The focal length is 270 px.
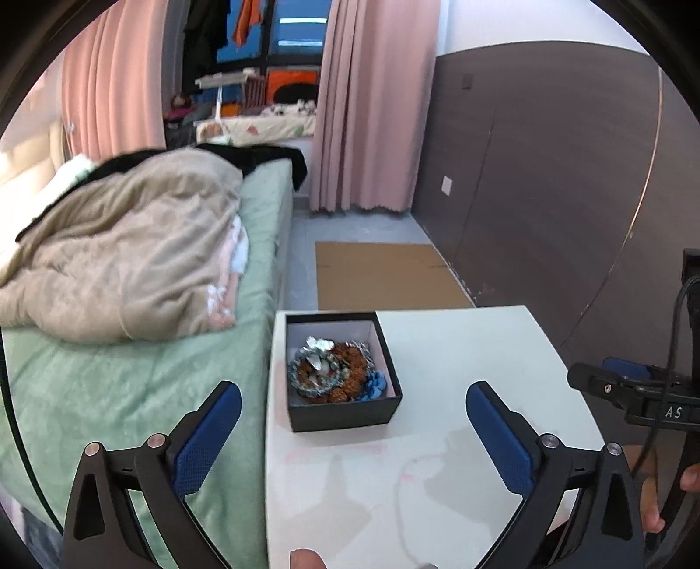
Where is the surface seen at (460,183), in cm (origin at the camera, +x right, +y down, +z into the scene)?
(53.8, -60.1, 116.5)

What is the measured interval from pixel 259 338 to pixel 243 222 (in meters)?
0.379

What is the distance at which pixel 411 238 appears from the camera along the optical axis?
5.077ft

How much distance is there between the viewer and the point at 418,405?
28.5cm

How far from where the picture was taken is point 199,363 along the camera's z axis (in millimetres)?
296

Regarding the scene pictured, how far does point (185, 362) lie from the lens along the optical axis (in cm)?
29.3

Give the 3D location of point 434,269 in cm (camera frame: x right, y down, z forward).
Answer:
(41.6, -17.4, 131.5)

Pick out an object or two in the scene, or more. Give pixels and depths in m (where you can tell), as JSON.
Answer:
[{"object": "green bed", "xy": [88, 394]}, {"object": "open black square box", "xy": [346, 414], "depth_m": 0.232}]

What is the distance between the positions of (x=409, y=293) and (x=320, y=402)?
0.954 m

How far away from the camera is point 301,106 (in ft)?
4.251

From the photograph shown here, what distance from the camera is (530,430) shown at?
6.6 cm

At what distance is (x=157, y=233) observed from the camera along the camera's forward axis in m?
0.390

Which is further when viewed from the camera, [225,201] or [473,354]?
[225,201]

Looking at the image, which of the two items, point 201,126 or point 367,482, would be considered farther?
point 201,126

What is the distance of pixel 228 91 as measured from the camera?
59.15 inches

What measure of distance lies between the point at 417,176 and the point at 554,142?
1.126 meters

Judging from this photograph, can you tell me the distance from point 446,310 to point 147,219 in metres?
0.586

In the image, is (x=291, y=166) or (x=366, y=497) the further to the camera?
(x=291, y=166)
